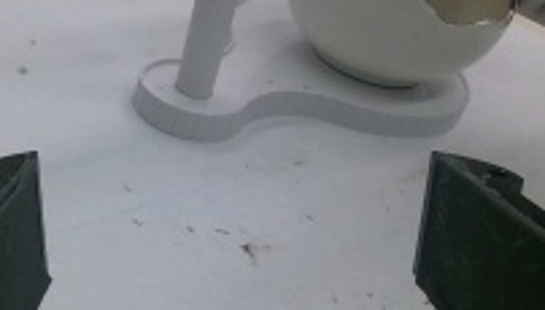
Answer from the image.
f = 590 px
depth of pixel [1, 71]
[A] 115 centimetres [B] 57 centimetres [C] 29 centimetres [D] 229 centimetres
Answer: C
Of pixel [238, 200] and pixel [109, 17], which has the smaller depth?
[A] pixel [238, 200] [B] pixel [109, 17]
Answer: A
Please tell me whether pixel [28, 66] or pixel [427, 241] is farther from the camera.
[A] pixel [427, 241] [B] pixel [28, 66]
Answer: B
